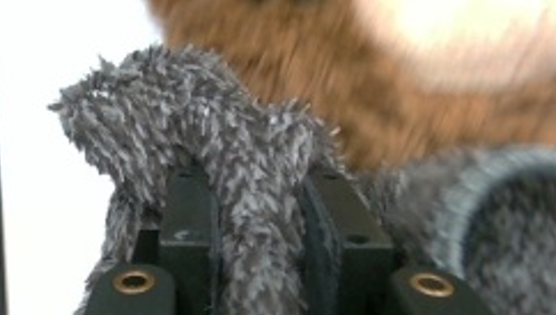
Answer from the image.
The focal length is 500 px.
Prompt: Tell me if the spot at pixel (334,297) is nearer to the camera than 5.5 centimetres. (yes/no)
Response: no

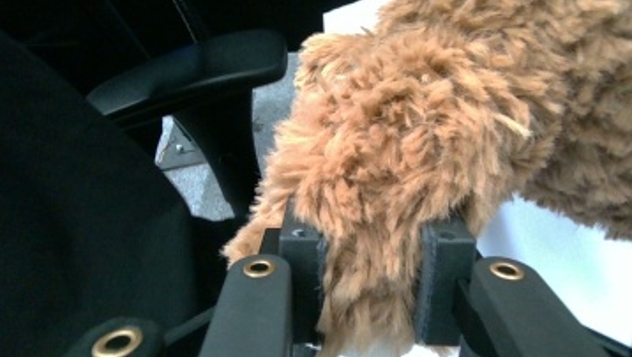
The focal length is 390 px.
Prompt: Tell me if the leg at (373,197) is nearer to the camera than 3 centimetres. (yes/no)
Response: no

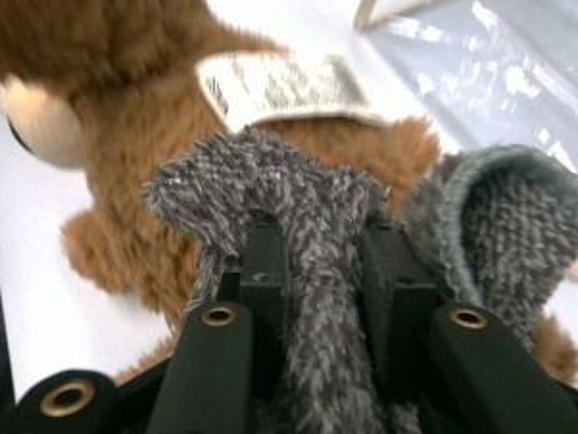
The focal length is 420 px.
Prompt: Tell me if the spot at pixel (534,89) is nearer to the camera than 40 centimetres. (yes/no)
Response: yes

